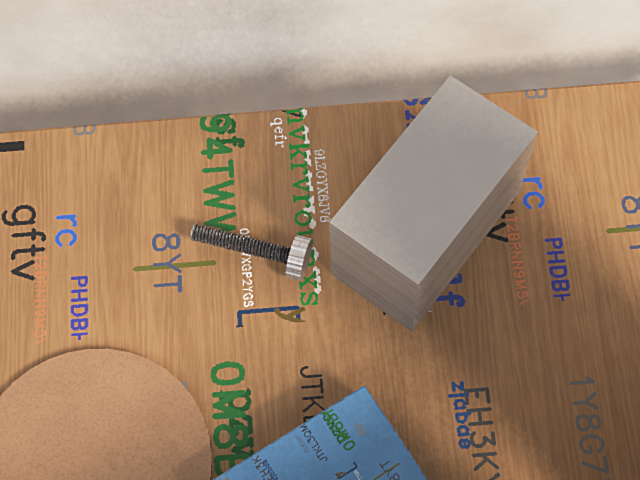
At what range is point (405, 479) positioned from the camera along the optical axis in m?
0.478

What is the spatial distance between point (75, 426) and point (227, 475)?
7.4 cm

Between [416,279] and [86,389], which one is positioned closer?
[416,279]

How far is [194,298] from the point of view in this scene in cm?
53.5

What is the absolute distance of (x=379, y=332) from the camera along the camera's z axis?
52.7 cm

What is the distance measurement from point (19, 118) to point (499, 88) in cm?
26.2

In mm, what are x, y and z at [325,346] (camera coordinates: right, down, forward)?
(2, 46, 525)

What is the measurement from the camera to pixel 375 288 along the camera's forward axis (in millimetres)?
511

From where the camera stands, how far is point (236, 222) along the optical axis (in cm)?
54.8

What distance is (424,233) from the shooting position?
47.8cm

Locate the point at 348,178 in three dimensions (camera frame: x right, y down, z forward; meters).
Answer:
(0.013, -0.028, 0.554)

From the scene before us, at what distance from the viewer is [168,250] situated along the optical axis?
1.784 ft

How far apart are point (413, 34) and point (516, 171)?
13.5 cm

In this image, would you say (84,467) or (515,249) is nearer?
(84,467)

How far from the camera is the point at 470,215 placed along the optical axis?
480 millimetres

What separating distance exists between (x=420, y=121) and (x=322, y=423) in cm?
12.7

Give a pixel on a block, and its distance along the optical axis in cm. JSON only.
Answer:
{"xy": [430, 202], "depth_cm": 48.3}

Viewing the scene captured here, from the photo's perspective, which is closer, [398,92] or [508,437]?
[508,437]
